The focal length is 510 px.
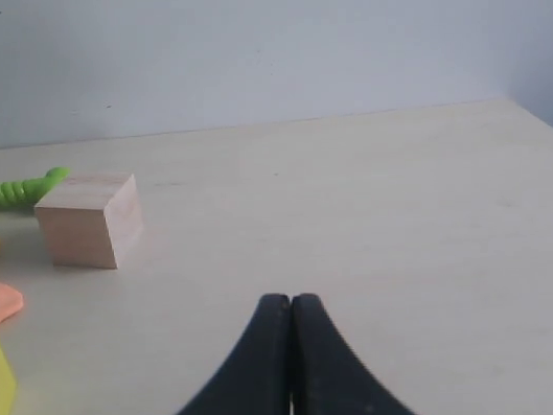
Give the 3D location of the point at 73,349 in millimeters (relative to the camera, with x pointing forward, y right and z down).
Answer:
(375, -144, 101)

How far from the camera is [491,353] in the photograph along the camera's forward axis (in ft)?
1.139

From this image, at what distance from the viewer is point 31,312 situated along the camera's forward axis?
1.344ft

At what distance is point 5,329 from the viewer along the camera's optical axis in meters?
0.395

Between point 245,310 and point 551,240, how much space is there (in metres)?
0.270

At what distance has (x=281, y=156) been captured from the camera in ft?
2.005

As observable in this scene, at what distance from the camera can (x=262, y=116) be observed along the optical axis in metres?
0.689

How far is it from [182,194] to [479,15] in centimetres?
43.9

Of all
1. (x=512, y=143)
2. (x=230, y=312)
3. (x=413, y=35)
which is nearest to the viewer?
(x=230, y=312)

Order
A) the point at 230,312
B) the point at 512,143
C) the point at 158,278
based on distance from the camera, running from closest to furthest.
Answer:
1. the point at 230,312
2. the point at 158,278
3. the point at 512,143

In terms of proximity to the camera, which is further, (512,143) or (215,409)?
(512,143)

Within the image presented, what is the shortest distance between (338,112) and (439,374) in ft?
1.422

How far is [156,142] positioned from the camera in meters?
0.662

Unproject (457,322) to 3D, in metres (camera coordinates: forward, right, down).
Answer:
(0.372, 0.130, 0.082)

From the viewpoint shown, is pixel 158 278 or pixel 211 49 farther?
pixel 211 49

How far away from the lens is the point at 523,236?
1.484 feet

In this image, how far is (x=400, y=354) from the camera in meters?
0.351

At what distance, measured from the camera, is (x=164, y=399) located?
0.334 m

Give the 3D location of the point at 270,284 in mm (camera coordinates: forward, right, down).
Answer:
(419, -5, 62)

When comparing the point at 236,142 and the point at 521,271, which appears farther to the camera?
the point at 236,142

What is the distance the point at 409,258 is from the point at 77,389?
0.880ft

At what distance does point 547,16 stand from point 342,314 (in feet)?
1.715

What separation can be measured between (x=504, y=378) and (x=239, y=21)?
1.571 ft
